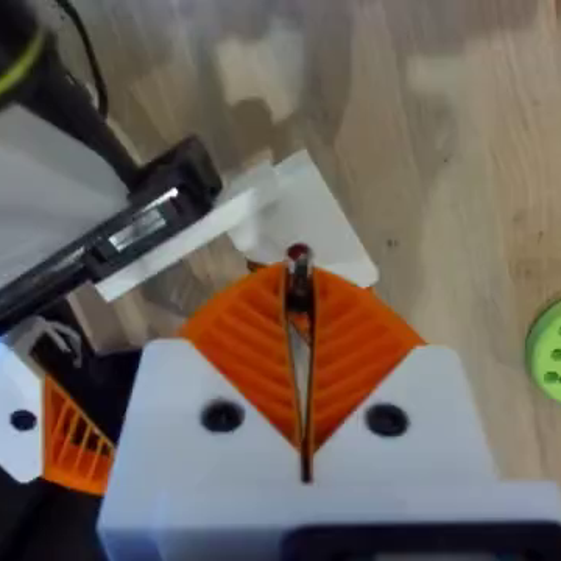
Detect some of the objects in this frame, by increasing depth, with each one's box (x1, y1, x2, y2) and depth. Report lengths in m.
white plastic piece: [97, 162, 280, 301]; 0.195 m
white plastic piece: [229, 151, 379, 287]; 0.212 m

